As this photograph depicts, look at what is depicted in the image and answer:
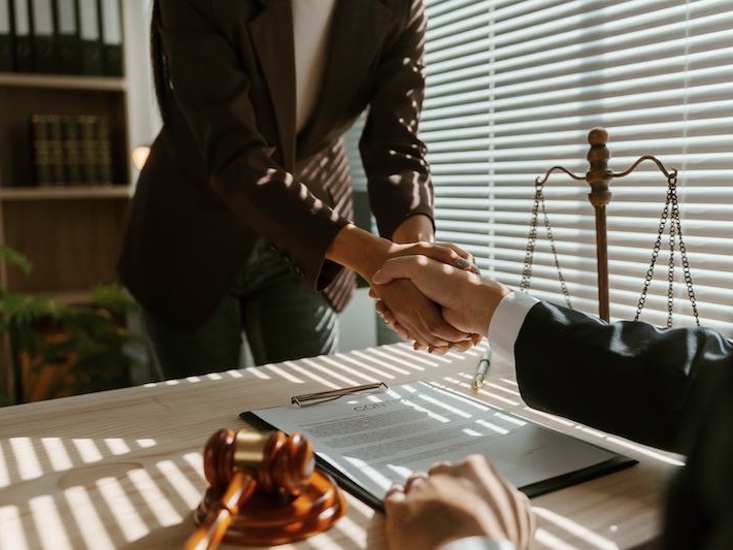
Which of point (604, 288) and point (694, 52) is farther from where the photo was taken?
point (694, 52)

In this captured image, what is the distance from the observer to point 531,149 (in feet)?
5.85

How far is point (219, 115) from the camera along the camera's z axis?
120cm

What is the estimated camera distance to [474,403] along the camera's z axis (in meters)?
0.90

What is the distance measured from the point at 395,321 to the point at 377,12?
0.62 metres

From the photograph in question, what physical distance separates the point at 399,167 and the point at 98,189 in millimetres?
1919

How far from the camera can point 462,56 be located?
207 centimetres

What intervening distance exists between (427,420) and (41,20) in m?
2.60

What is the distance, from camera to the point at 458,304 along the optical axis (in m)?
1.02

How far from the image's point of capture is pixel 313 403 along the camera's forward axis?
897 millimetres

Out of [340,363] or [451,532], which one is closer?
[451,532]

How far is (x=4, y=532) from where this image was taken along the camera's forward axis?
23.1 inches

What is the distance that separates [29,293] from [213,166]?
87.7 inches

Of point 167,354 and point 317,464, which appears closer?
point 317,464

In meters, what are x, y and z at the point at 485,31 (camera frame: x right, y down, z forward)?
(0.33, -0.68, 1.94)

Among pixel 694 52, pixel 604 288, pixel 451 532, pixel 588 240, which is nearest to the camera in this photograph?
pixel 451 532

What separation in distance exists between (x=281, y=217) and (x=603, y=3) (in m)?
0.90

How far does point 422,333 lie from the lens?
1.08 metres

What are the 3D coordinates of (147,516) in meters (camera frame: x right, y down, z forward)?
(-0.19, 0.21, 0.60)

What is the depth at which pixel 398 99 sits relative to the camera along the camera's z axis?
1.41 m

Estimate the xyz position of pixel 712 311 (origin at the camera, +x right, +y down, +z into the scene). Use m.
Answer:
(0.68, 0.07, 1.35)

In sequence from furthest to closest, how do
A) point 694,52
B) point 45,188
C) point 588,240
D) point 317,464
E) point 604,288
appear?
point 45,188 > point 588,240 > point 694,52 > point 604,288 > point 317,464

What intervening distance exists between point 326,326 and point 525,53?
862 mm
